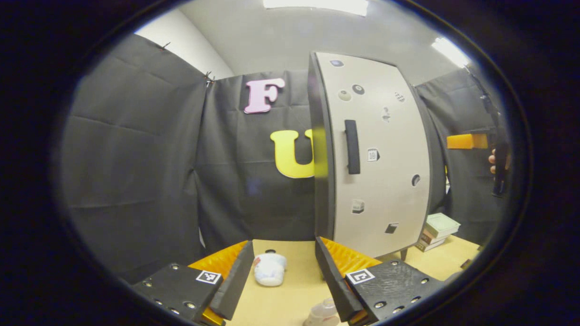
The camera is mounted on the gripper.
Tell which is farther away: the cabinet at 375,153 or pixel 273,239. pixel 273,239
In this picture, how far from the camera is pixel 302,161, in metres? around 0.946 metres
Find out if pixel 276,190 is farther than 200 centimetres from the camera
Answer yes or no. no
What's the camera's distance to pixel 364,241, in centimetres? around 37.0 centimetres
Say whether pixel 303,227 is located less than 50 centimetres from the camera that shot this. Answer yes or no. no
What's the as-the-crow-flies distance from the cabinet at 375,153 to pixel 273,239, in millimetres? around 927 millimetres
